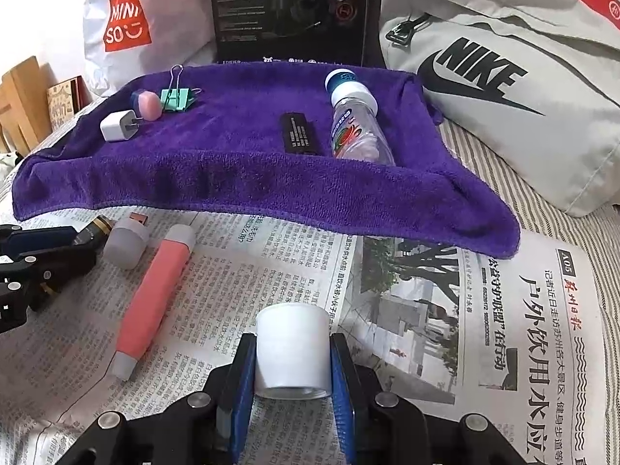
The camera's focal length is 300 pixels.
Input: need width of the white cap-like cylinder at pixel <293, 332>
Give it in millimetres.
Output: Maybe 26 millimetres.
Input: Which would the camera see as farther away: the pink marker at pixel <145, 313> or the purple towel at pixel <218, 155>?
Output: The purple towel, by depth.
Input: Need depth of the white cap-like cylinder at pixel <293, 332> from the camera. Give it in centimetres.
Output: Its depth is about 10.3 centimetres.
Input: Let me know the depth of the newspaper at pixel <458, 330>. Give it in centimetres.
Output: The depth is 12.8 centimetres.
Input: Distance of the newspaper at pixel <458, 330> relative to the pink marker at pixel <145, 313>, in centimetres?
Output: 15.0 centimetres
